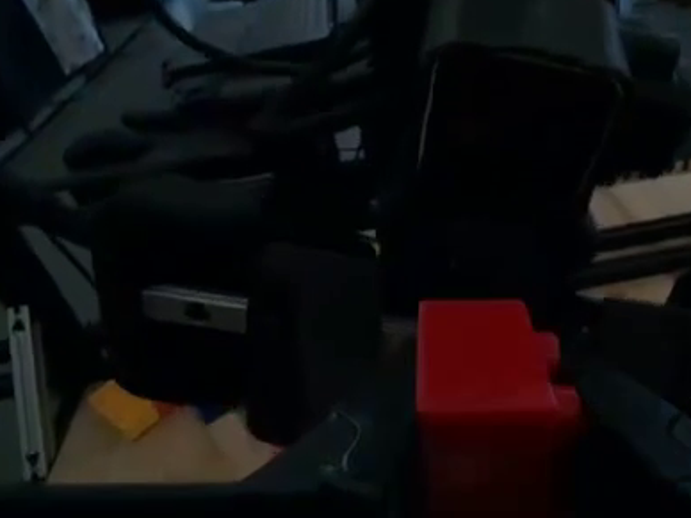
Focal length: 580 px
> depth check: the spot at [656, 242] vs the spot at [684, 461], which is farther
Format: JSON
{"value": "spot at [656, 242]"}
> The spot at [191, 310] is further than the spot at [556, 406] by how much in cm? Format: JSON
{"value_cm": 8.2}
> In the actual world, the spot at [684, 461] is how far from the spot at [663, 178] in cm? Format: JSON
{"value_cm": 75.9}
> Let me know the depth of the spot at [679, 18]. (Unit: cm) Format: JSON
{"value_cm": 343.4}
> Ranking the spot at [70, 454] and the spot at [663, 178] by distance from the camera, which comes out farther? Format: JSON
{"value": "spot at [663, 178]"}
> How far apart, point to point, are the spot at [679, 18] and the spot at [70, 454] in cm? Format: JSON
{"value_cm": 412.6}
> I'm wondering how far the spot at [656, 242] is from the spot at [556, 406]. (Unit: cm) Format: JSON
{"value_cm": 62.3}
